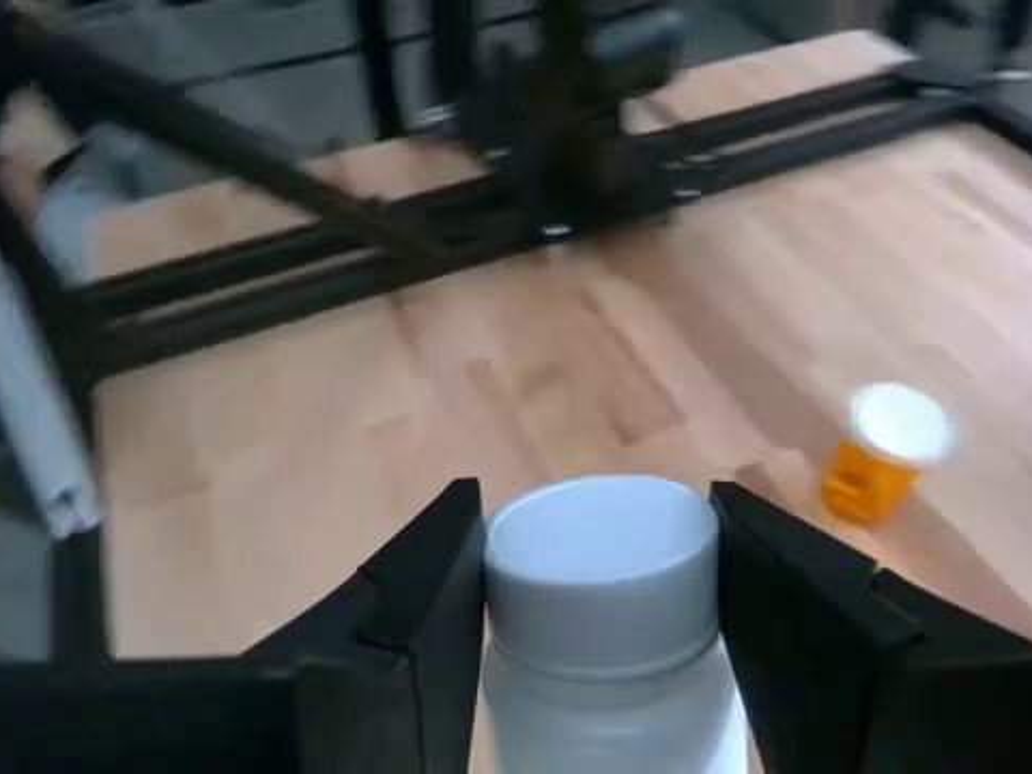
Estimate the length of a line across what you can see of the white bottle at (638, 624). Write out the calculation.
True size ≈ 3.0 cm
Opposite edges: (493, 624), (717, 624)
Apparent size = 717 - 493 = 224 px
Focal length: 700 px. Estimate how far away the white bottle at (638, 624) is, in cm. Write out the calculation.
Depth = focal length * true size / apparent size = 700 * 3.0 / 224 = 9.4 cm
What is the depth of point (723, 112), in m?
0.601
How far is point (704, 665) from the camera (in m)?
0.095
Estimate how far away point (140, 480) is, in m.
0.386
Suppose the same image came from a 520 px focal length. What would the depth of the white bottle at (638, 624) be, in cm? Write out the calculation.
Depth = focal length * true size / apparent size = 520 * 3.0 / 224 = 7.0 cm
